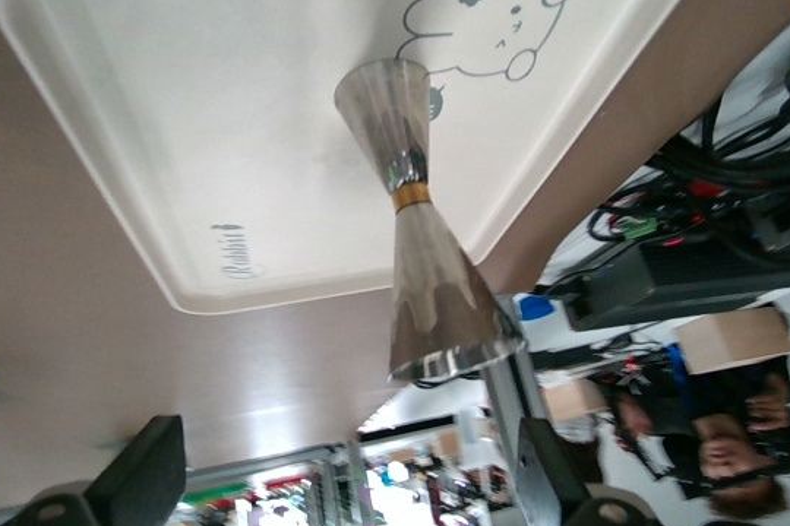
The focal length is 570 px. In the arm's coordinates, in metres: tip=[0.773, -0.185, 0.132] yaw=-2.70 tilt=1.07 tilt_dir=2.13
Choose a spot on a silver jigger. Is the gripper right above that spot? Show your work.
Silver jigger: at (451, 329)
Going straight down, the gripper lands at: (280, 86)
Error right in the image ≈ 0.036 m
Error up in the image ≈ 0.012 m (measured in the arm's xy plane; from this camera angle, the point appears below the landing spot)
Image right, in the arm's axes = (cos(yaw), sin(yaw)) = (cos(-2.70), sin(-2.70)) = (-0.904, -0.427)
Image up, in the arm's axes = (-sin(yaw), cos(yaw)) = (0.427, -0.904)
Move = error right * image right + error up * image up = 0.036 * (-0.904, -0.427) + 0.012 * (0.427, -0.904) = (-0.027, -0.026) m
Goal = tip + move = (0.773, -0.185) + (-0.027, -0.026) = (0.746, -0.211) m
Length of the move = sqrt((-0.027)^2 + (-0.026)^2) = 0.037 m
Lined up (within 0.02 m)? 0.037 >= 0.02, so no
